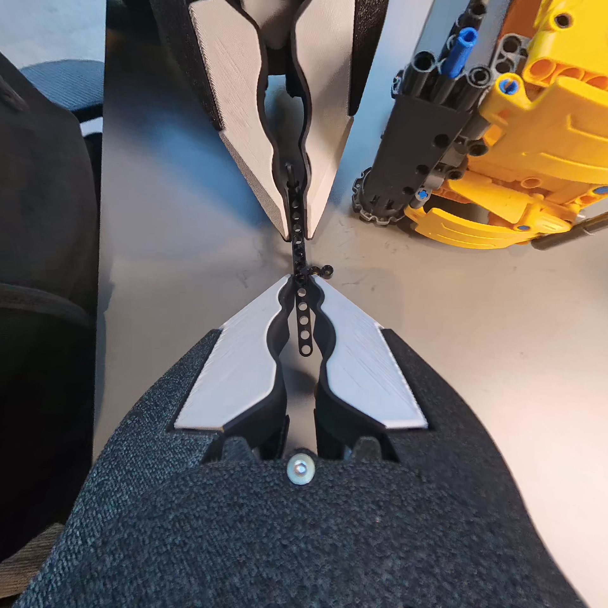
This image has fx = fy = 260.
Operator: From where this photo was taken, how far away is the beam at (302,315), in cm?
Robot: around 14.7 centimeters
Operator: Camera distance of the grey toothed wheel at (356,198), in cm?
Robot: around 16.7 centimeters
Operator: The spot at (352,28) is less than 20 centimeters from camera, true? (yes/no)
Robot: yes
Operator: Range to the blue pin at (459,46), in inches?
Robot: around 2.6 inches
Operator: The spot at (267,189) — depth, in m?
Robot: around 0.135 meters
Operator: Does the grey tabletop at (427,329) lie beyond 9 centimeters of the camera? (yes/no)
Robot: yes
